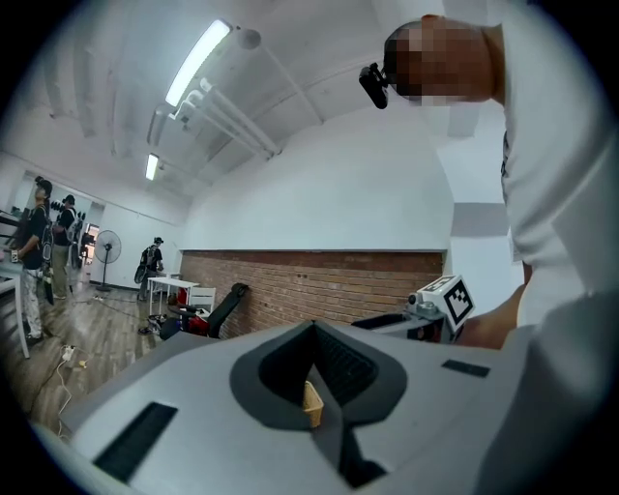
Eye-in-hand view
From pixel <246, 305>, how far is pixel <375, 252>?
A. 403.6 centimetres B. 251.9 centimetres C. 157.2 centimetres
C. 157.2 centimetres

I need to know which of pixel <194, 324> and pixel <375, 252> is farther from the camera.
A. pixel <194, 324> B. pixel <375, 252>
A. pixel <194, 324>

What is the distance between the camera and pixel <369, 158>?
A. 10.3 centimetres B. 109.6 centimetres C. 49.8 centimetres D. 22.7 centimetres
B. 109.6 centimetres

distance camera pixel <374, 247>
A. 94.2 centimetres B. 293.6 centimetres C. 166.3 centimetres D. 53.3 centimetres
A. 94.2 centimetres

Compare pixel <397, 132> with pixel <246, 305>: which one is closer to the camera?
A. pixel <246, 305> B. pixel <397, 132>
B. pixel <397, 132>

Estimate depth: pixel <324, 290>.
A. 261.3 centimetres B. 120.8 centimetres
B. 120.8 centimetres

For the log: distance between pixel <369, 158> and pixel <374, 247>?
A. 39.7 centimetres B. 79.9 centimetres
B. 79.9 centimetres

